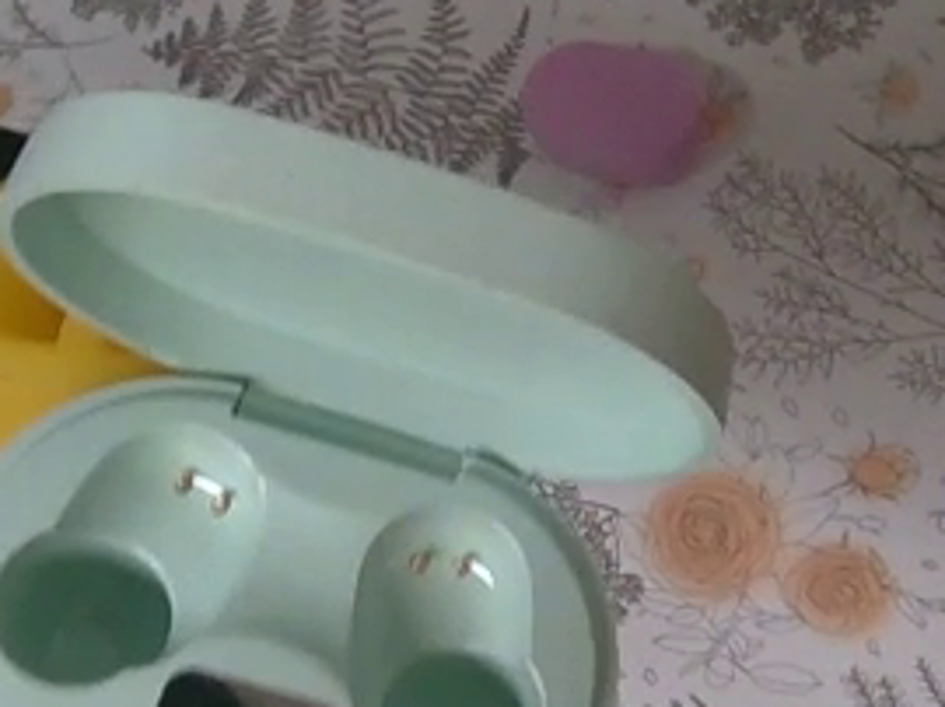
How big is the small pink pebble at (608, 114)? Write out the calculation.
True size ≈ 6.0 cm
Edge pixels: (524, 108), (706, 123)
Size in pixels = √((706 − 524)² + (123 − 108)²) = 183 px
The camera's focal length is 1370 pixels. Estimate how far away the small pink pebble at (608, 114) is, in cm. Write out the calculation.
Distance from the camera = focal length × true size ÷ size in pixels = 1370 × 6.0 ÷ 183 = 44.9 cm
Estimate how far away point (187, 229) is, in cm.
10.9
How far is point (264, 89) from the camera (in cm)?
49.5
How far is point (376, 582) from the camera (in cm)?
12.1
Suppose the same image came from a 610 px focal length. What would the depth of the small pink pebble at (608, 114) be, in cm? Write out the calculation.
Distance from the camera = focal length × true size ÷ size in pixels = 610 × 6.0 ÷ 183 = 20.0 cm
